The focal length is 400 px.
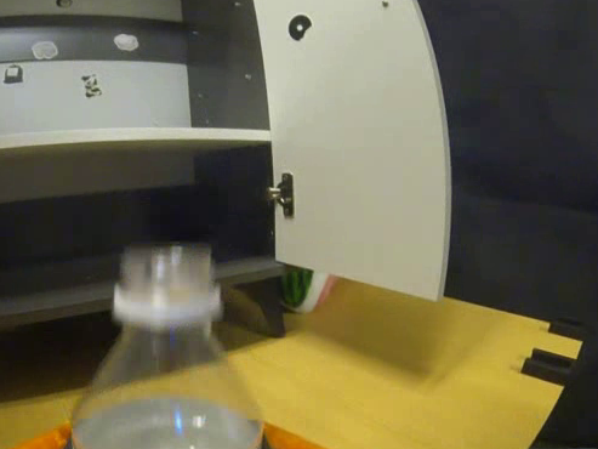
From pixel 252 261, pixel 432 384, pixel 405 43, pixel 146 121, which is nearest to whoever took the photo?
pixel 405 43

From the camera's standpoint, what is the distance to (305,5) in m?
0.431

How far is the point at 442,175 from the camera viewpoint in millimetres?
341

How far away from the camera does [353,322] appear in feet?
2.026

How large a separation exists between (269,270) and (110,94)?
0.458 m

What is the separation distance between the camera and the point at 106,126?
1.989 ft

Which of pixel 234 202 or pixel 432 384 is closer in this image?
pixel 432 384

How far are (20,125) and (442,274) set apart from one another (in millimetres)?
645

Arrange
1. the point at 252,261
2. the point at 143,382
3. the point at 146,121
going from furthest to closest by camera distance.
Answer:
the point at 146,121, the point at 252,261, the point at 143,382

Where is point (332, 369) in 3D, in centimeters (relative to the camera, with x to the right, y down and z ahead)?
(5.3, 20.4, 46.6)

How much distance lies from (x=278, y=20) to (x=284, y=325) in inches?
19.38

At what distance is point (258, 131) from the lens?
1.653 feet

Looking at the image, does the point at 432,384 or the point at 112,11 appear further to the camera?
the point at 112,11

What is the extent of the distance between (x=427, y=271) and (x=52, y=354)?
19.15 inches

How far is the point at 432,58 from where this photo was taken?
13.00 inches

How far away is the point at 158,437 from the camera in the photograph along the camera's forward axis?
87mm

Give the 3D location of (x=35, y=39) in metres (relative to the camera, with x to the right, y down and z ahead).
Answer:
(-0.419, -0.395, 0.496)

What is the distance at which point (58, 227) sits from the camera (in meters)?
0.542

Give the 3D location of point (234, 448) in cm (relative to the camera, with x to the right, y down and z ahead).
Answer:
(-1.4, 7.4, 9.6)

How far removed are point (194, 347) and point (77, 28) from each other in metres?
0.729

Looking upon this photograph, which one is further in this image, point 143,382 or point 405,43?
point 405,43

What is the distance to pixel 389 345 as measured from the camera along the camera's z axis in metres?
0.539

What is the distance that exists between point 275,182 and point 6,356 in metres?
0.472
